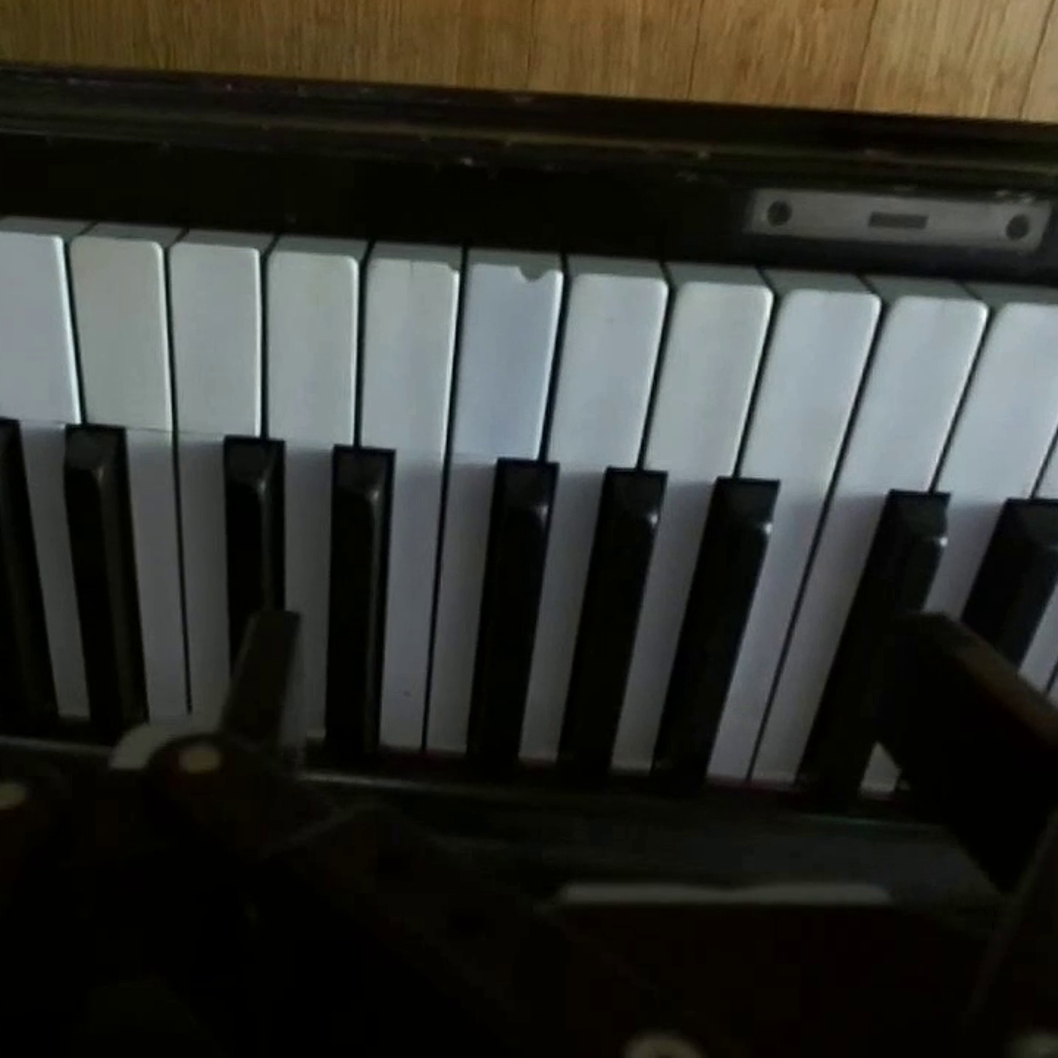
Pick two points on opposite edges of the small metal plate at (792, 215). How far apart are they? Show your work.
True span: about 6.7 cm
Edges: (750, 213), (1045, 227)
Apparent span = sqrt((1045 - 750)^2 + (227 - 213)^2) = 295 px
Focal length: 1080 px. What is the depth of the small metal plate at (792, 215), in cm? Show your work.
Depth = focal length * true span / apparent span = 1080 * 6.7 / 295 = 24.5 cm
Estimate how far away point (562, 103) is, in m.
0.291
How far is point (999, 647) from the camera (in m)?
0.271
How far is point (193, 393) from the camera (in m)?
0.265
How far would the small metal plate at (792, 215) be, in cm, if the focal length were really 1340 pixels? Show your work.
Depth = focal length * true span / apparent span = 1340 * 6.7 / 295 = 30.4 cm
